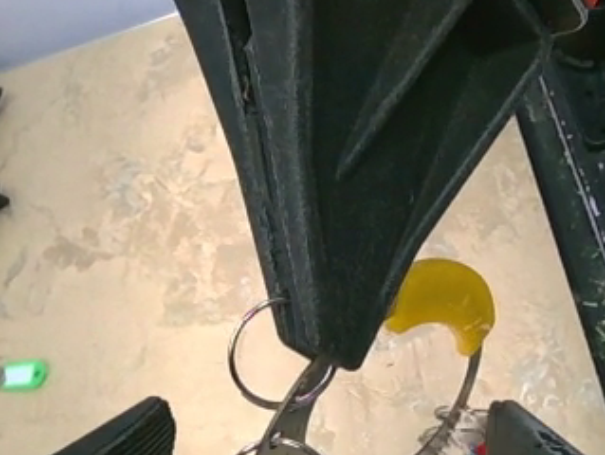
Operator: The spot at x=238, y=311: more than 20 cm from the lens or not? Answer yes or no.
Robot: yes
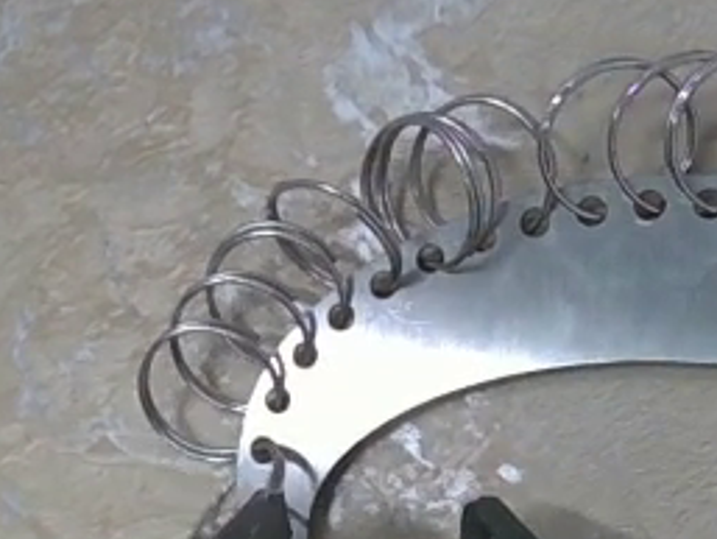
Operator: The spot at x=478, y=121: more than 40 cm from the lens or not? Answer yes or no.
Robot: no
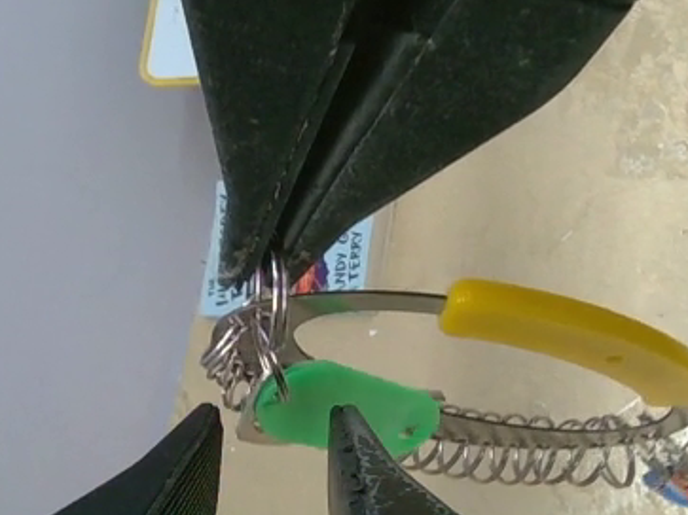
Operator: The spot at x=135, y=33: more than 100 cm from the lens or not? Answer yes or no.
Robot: no
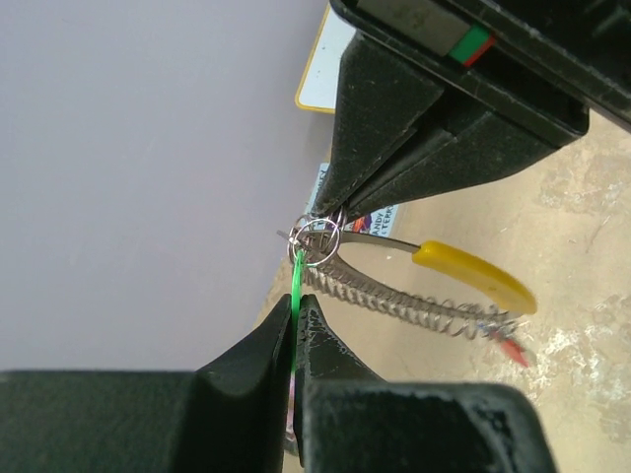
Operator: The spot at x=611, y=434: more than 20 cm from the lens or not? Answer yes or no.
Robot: yes
